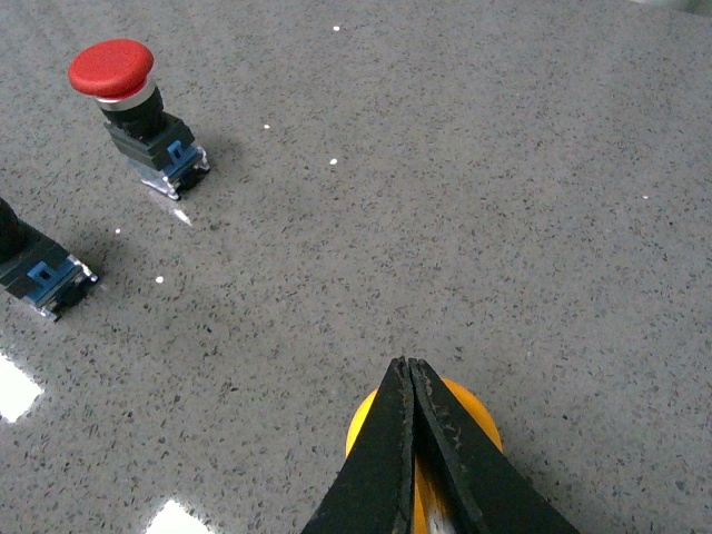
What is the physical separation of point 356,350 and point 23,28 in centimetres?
39.6

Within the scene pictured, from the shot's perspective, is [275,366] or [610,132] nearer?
[275,366]

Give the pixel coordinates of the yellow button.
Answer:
(472,403)

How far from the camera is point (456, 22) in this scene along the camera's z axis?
1.095ft

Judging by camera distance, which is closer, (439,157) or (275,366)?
(275,366)

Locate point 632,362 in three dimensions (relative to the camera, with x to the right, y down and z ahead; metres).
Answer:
(0.124, 0.040, 0.197)

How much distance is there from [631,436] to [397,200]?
15.6 cm

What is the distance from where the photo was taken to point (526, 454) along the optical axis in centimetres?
18.0

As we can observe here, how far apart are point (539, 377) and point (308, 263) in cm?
12.3

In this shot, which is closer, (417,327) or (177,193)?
(417,327)

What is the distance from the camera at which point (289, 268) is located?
0.230m

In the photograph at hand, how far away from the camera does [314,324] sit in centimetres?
21.3

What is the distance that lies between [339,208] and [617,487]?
18.1 centimetres

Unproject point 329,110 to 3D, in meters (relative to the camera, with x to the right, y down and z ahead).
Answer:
(-0.018, -0.106, 0.291)

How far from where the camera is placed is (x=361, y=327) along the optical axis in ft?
0.692

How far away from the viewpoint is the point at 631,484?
172 millimetres

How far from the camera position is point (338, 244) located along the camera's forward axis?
0.774 feet

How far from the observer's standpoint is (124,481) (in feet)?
0.589
